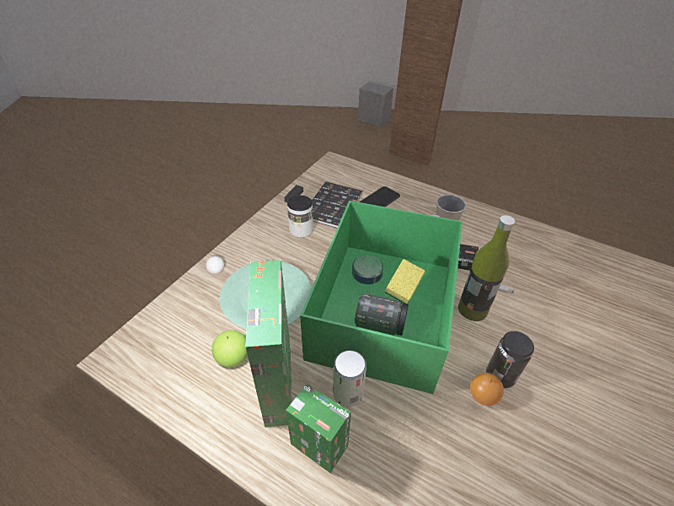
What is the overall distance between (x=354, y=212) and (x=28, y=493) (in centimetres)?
134.3

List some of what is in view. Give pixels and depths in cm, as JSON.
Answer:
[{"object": "can", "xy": [349, 378], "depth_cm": 82.3}, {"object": "phone", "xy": [382, 197], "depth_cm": 142.1}, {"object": "box", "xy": [318, 427], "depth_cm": 72.3}, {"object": "cup", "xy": [450, 206], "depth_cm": 133.2}]

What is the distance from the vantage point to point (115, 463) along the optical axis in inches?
55.09

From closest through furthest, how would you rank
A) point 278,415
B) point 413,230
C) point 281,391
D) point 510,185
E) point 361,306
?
point 281,391 < point 278,415 < point 361,306 < point 413,230 < point 510,185

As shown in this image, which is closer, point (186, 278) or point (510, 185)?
point (186, 278)

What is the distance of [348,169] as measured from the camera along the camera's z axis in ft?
5.09

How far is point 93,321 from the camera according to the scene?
1.80 m

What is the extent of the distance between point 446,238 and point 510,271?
22.8 centimetres

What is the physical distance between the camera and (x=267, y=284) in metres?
0.76

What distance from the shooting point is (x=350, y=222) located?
3.895 ft

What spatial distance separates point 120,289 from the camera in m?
1.93

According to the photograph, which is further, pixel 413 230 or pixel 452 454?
pixel 413 230

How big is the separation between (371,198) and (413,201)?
14.2 cm

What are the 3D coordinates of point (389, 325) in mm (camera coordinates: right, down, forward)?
(122, 167, 986)

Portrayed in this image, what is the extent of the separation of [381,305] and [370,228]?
268mm

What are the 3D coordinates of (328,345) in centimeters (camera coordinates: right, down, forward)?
(-1.9, 19.8, 91.3)

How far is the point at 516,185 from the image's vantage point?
256.6 cm

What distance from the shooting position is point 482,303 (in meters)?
1.02
